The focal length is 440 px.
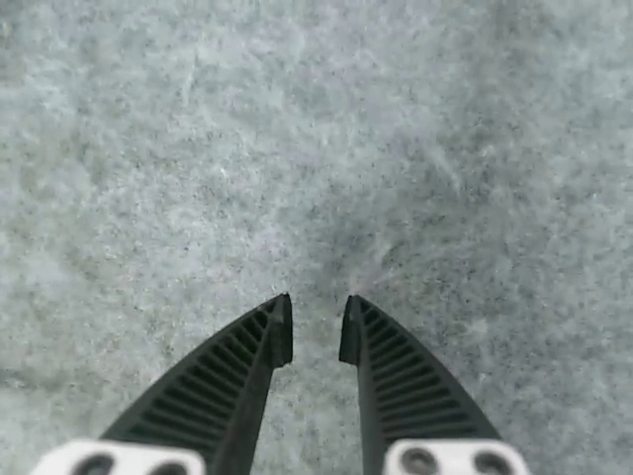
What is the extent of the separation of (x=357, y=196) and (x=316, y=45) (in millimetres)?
57

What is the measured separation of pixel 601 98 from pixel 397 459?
14.9cm

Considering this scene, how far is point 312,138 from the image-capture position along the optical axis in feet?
0.527

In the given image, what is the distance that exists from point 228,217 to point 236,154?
2.3cm

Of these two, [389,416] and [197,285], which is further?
[197,285]

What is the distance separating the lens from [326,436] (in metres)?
0.151

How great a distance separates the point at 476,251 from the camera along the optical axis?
0.155m

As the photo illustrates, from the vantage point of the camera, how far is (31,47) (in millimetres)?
165

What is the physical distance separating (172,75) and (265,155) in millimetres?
45

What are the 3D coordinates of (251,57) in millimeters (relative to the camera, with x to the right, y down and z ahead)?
(-27, -66, 163)

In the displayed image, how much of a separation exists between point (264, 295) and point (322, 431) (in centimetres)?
5.0

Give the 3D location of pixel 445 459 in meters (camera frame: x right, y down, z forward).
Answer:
(0.019, 0.035, 0.071)

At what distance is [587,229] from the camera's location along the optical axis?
155 millimetres

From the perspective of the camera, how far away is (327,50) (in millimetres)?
162

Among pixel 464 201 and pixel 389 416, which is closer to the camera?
pixel 389 416

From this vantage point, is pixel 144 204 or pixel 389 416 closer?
pixel 389 416

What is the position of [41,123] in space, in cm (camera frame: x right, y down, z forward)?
(-10.4, -4.2, 16.3)

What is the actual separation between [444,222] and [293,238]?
54mm

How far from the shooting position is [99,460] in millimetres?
70

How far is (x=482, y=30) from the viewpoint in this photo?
161mm

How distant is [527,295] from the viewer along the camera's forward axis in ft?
0.504
